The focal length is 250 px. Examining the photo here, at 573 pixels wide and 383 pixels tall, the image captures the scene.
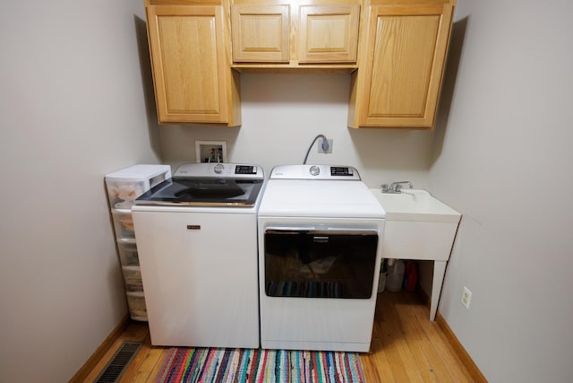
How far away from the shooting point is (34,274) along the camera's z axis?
3.44ft

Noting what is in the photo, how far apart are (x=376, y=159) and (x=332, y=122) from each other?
44 cm

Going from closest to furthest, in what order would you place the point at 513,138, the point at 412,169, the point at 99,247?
the point at 513,138, the point at 99,247, the point at 412,169

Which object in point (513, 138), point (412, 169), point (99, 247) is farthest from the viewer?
point (412, 169)

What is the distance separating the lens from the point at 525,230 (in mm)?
1080

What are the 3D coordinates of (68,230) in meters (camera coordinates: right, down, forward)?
(-1.04, 0.18, 1.21)

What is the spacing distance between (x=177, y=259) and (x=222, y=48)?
121 centimetres

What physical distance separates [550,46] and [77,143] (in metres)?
2.09

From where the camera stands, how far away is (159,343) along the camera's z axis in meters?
1.51

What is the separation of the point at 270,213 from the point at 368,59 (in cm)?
105

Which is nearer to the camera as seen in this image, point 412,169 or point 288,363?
point 288,363

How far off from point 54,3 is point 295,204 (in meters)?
1.39

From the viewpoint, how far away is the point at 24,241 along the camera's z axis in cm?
101

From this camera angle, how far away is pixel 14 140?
959 mm

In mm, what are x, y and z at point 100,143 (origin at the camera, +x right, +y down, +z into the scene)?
(-1006, -262, 1368)

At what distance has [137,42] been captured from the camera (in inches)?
64.3

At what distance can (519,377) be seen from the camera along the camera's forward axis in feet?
3.58

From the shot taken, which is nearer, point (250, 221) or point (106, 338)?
point (250, 221)

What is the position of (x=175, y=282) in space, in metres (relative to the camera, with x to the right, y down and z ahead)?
(-0.60, 0.49, 1.37)

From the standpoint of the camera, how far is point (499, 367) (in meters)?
1.20

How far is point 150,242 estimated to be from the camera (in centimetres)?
129

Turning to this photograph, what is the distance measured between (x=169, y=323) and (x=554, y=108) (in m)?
2.07
